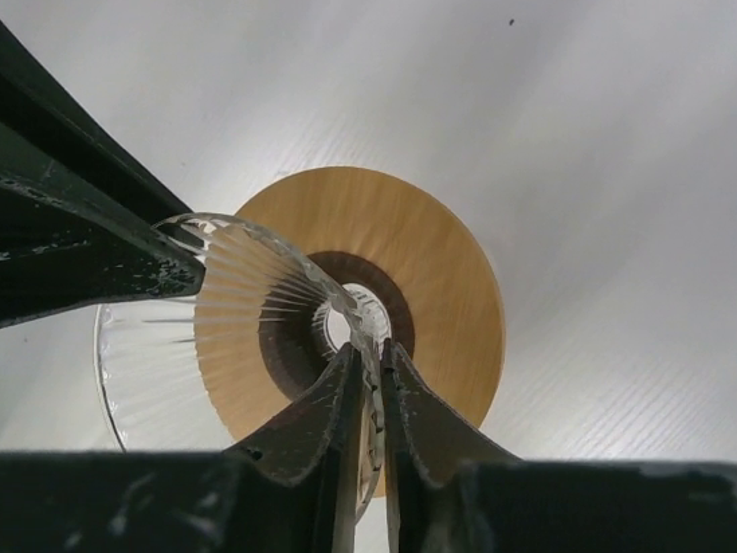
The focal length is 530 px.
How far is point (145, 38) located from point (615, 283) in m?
0.361

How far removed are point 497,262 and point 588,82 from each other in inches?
4.35

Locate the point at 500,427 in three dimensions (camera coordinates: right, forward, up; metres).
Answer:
(0.078, 0.309, -0.090)

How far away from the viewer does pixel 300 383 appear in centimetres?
19.5

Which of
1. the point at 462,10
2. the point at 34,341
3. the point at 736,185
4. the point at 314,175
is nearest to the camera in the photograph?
the point at 314,175

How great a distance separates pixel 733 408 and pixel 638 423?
0.047m

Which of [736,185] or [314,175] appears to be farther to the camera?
[736,185]

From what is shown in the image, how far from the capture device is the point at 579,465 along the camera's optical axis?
34mm

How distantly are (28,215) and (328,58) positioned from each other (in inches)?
10.23

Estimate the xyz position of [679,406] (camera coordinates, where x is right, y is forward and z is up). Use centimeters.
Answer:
(16.8, 27.5, -7.0)

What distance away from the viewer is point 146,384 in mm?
196

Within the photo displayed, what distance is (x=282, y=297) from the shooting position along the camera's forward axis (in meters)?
0.192

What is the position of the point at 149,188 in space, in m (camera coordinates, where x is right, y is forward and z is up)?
(-0.059, 0.144, 0.024)

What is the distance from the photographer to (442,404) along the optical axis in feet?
0.321

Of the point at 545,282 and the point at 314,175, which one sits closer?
the point at 314,175

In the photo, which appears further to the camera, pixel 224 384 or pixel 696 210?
pixel 696 210

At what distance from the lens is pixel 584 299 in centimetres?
29.0

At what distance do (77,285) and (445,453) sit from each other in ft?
0.351

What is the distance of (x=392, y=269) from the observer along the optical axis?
18.0cm

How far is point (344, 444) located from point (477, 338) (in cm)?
10.3

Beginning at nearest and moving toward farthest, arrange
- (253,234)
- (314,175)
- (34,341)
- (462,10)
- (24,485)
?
(24,485) < (253,234) < (314,175) < (462,10) < (34,341)

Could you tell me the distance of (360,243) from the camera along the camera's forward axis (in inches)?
7.24

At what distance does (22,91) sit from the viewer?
0.377ft
